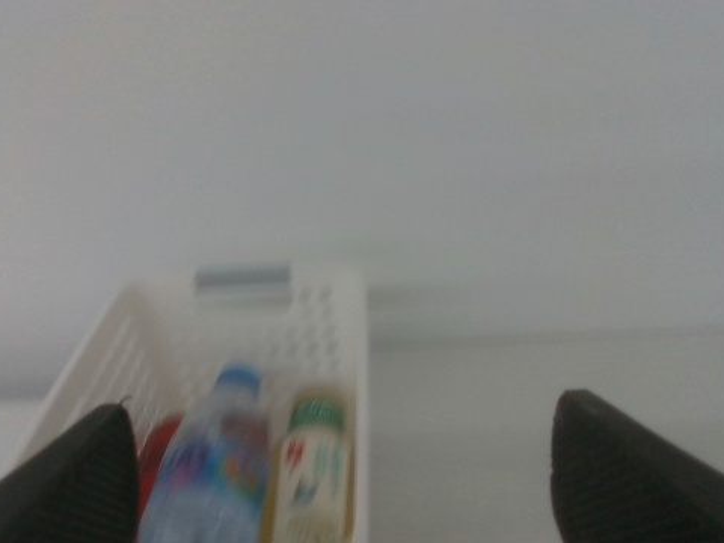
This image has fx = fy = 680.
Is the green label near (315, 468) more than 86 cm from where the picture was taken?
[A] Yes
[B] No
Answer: B
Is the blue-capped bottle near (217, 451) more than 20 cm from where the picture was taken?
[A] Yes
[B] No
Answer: A
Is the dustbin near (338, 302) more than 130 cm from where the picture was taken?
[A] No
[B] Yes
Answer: A
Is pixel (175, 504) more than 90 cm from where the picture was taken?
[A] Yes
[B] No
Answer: B
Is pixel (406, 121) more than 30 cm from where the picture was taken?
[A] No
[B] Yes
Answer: B
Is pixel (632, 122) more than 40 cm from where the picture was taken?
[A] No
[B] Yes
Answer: B
